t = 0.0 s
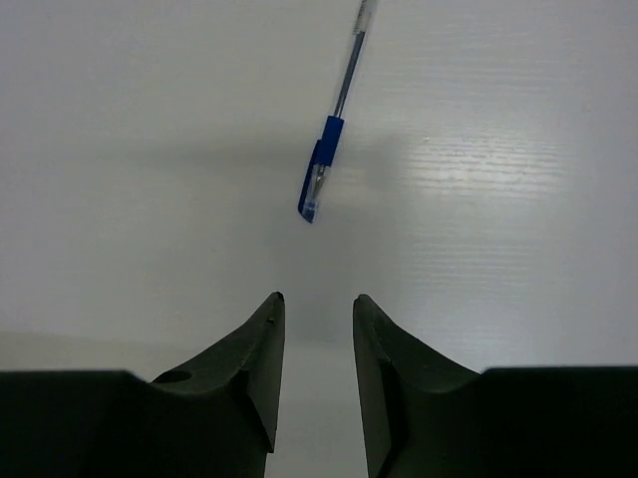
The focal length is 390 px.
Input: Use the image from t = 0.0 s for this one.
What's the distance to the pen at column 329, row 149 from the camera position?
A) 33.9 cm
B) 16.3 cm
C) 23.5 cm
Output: C) 23.5 cm
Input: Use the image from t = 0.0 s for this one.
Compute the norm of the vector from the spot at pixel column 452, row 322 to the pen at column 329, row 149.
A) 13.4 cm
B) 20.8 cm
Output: A) 13.4 cm
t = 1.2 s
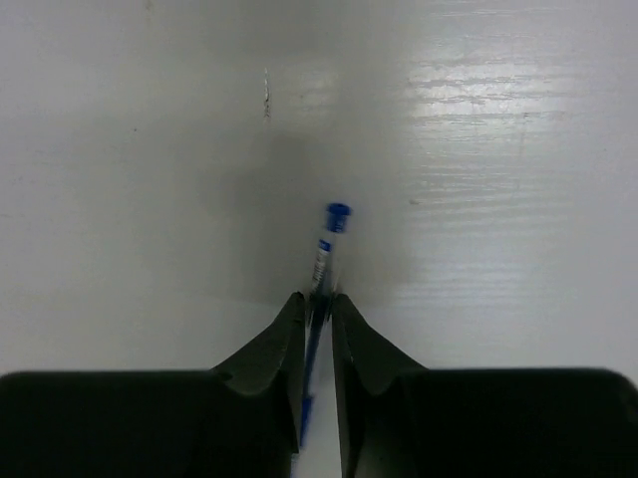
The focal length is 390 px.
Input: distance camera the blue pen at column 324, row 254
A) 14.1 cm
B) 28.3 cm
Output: A) 14.1 cm
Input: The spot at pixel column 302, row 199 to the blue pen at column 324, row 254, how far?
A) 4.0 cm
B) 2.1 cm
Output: B) 2.1 cm
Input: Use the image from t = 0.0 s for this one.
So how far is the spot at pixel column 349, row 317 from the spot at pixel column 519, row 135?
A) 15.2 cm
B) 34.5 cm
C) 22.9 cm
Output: A) 15.2 cm
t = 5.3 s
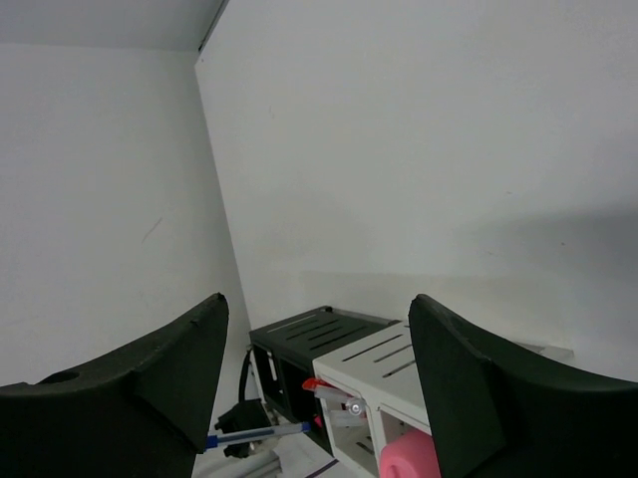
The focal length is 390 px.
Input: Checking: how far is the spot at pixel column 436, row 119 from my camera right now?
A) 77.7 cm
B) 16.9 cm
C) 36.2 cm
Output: C) 36.2 cm
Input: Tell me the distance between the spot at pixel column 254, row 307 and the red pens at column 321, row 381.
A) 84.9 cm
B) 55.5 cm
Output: B) 55.5 cm
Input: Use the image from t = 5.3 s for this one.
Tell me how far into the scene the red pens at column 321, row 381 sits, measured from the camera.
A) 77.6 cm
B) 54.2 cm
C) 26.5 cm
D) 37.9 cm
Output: D) 37.9 cm
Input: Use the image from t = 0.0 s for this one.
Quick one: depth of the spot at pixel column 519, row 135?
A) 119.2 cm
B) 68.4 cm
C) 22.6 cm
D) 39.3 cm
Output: C) 22.6 cm
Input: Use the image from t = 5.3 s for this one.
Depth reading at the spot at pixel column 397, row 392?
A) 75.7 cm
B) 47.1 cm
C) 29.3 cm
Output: C) 29.3 cm
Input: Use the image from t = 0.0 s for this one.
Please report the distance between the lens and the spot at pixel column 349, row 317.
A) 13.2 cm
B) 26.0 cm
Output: B) 26.0 cm
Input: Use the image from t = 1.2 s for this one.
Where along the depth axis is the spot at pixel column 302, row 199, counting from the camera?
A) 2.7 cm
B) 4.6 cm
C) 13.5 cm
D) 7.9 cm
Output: C) 13.5 cm
